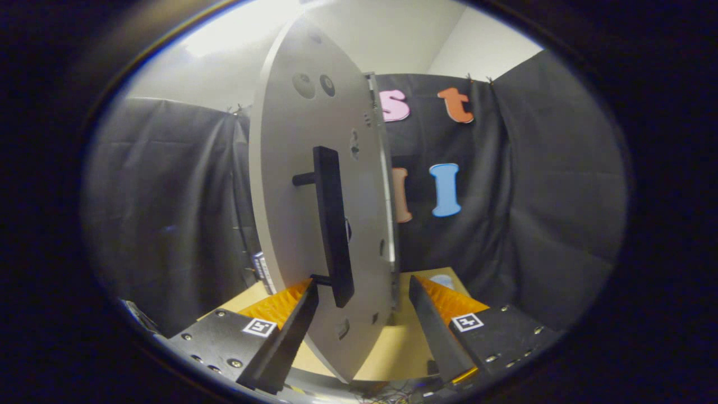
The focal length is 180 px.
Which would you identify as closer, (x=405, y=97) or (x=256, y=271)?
(x=405, y=97)

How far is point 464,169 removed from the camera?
2.875 feet

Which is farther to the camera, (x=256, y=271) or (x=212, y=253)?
(x=256, y=271)

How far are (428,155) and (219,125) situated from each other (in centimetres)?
136.5

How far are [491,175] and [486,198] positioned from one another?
16.1 centimetres

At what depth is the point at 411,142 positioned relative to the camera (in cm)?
87.7

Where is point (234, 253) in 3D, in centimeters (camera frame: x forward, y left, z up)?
(97.0, 84.9, -33.3)

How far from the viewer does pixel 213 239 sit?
0.851 meters

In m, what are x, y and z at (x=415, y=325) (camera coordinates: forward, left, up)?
(0.496, -0.183, -0.462)

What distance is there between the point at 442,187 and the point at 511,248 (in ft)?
2.195

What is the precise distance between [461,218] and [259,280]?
1382 mm

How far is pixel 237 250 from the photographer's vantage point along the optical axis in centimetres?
98.9

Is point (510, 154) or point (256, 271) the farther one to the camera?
point (256, 271)

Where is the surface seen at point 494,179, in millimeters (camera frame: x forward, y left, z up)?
(862, -765, 197)

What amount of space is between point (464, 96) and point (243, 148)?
57.16 inches

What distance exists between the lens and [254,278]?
1.050m

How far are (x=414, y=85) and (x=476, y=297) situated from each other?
5.453 ft

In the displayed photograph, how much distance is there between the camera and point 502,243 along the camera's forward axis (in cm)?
92.4

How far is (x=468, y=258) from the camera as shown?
963 mm

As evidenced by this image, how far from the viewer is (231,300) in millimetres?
689

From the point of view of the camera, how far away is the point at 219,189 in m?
0.899
